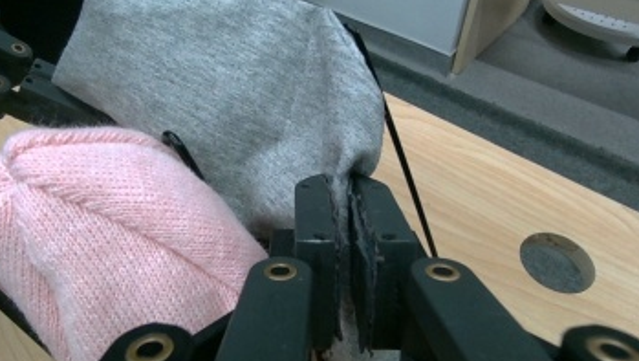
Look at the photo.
(1) Let me know the depth of the spot at pixel (433, 28). A rough figure will do. Write numbers in words.
Solution: fifty-four inches
(2) How far is the pink cloth @ (90, 218) from the spot at pixel (520, 281)? A rough figure will do. Write numbers in words.
Solution: eleven inches
(3) In this picture, how far from the camera is the spot at pixel (520, 281)? A rough figure will do. Write numbers in words.
Solution: eleven inches
(4) Does the pink cloth @ (90, 218) or the spot at pixel (433, 118) sit farther from the camera?
Solution: the spot at pixel (433, 118)
(5) I'd like the distance from the camera to the spot at pixel (541, 160). A rough figure will do. Write numbers in words.
Solution: forty-five inches
(6) The spot at pixel (465, 294) to the spot at pixel (433, 28), how far? A rough figure will do. Write numbers in words.
Solution: fifty-seven inches
(7) I need to know: is the spot at pixel (431, 213) nearer the camera than the spot at pixel (465, 294) is?
Solution: nope
(8) Is the separation between the spot at pixel (260, 303) and the camera under 3 inches?
Solution: yep
